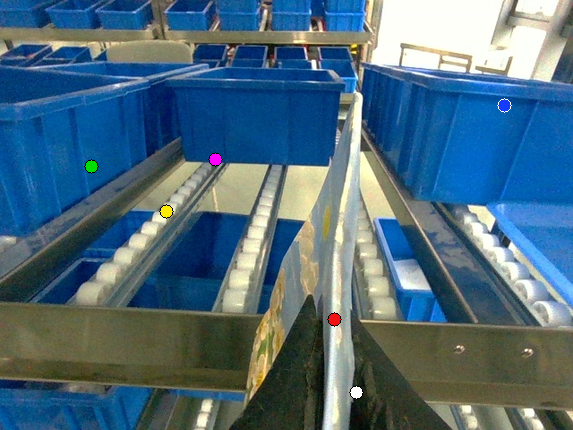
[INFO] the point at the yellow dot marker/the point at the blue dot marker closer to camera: the point at the blue dot marker
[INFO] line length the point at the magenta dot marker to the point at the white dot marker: 72 centimeters
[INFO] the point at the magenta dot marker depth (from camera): 75 centimeters
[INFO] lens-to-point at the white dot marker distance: 7 centimeters
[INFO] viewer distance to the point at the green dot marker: 54 centimeters
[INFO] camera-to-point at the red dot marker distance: 8 centimeters
